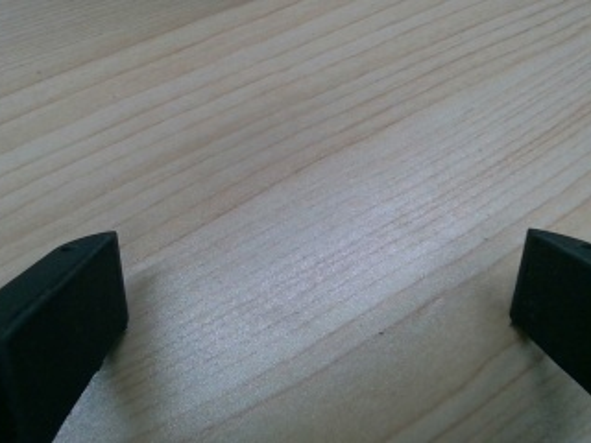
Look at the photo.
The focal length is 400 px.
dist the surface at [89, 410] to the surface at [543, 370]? 13.4 centimeters
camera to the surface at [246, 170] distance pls 15.4 centimeters
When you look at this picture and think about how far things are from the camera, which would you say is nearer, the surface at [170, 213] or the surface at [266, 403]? The surface at [266, 403]
